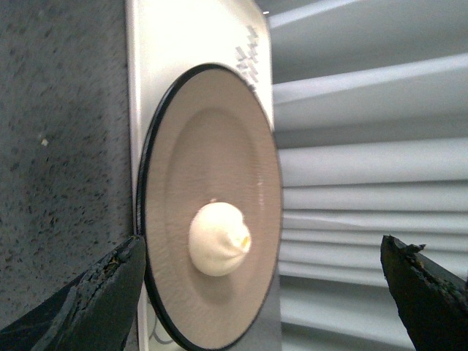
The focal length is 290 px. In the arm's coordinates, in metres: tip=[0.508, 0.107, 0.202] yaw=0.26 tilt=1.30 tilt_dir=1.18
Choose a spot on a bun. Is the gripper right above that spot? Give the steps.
Bun: at (217, 239)
Spot straight below the gripper: (31, 253)
Offset right in the image ≈ 0.095 m
Offset up in the image ≈ 0.019 m
Image right, in the arm's axes = (cos(yaw), sin(yaw)) = (cos(0.26), sin(0.26)) = (0.966, 0.257)
Image up, in the arm's axes = (-sin(yaw), cos(yaw)) = (-0.257, 0.966)
Move = offset right × image right + offset up × image up = 0.095 × (0.966, 0.257) + 0.019 × (-0.257, 0.966) = (0.087, 0.043) m
New position = tip + move = (0.508, 0.107) + (0.087, 0.043) = (0.595, 0.150) m
Distance to move = √(0.087² + 0.043²) = 0.097 m
Lined up (within 0.02 m)? 0.097 ≥ 0.02, so no
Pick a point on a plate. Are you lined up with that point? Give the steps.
Plate: at (213, 154)
Spot straight below the gripper: (31, 253)
Offset right in the image ≈ 0.112 m
Offset up in the image ≈ 0.098 m
Image right, in the arm's axes = (cos(yaw), sin(yaw)) = (cos(0.26), sin(0.26)) = (0.966, 0.257)
Image up, in the arm's axes = (-sin(yaw), cos(yaw)) = (-0.257, 0.966)
Move = offset right × image right + offset up × image up = 0.112 × (0.966, 0.257) + 0.098 × (-0.257, 0.966) = (0.083, 0.123) m
New position = tip + move = (0.508, 0.107) + (0.083, 0.123) = (0.591, 0.230) m
Distance to move = √(0.083² + 0.123²) = 0.148 m
Lined up (within 0.02 m)? 0.148 ≥ 0.02, so no
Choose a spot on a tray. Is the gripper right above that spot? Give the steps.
Tray: at (190, 44)
Spot straight below the gripper: (31, 253)
Offset right in the image ≈ 0.088 m
Offset up in the image ≈ 0.209 m
Image right, in the arm's axes = (cos(yaw), sin(yaw)) = (cos(0.26), sin(0.26)) = (0.966, 0.257)
Image up, in the arm's axes = (-sin(yaw), cos(yaw)) = (-0.257, 0.966)
Move = offset right × image right + offset up × image up = 0.088 × (0.966, 0.257) + 0.209 × (-0.257, 0.966) = (0.031, 0.225) m
New position = tip + move = (0.508, 0.107) + (0.031, 0.225) = (0.539, 0.332) m
Distance to move = √(0.031² + 0.225²) = 0.227 m
Lined up (within 0.02 m)? 0.227 ≥ 0.02, so no
